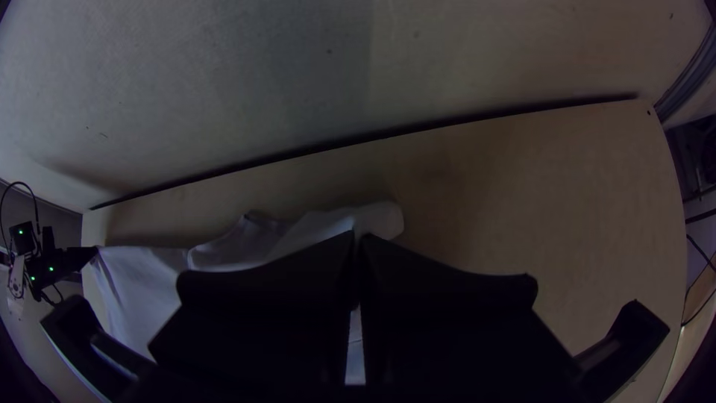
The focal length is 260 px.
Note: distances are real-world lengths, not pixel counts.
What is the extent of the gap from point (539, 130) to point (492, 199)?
0.08 meters

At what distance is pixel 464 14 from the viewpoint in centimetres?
11.5

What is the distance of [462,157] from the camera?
190 millimetres

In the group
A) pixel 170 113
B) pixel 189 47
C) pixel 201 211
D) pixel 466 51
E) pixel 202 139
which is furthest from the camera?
pixel 201 211

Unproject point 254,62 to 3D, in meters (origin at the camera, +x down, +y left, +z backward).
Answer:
(-0.067, 0.063, -0.141)

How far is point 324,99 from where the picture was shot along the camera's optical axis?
0.604 ft

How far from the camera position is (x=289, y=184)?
0.22 m

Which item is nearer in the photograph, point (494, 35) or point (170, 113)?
point (494, 35)

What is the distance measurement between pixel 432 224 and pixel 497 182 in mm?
60

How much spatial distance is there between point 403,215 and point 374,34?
127 millimetres

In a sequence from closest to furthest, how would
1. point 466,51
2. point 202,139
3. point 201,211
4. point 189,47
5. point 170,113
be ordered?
1. point 189,47
2. point 466,51
3. point 170,113
4. point 202,139
5. point 201,211

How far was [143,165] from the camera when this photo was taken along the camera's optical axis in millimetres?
246

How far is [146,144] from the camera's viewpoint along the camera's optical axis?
8.14 inches

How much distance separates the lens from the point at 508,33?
124mm

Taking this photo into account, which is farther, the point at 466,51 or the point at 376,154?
the point at 376,154

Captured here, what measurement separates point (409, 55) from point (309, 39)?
62mm

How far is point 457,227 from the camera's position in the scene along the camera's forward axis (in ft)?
0.57

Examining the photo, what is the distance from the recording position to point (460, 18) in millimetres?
117

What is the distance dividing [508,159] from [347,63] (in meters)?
0.14

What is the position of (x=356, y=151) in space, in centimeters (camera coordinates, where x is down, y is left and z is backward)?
(-1.5, 0.1, -21.5)

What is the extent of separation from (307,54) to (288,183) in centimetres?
12.0

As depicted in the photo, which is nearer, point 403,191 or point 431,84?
point 431,84

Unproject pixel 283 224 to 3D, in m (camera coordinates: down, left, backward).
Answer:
(0.046, 0.062, -0.208)
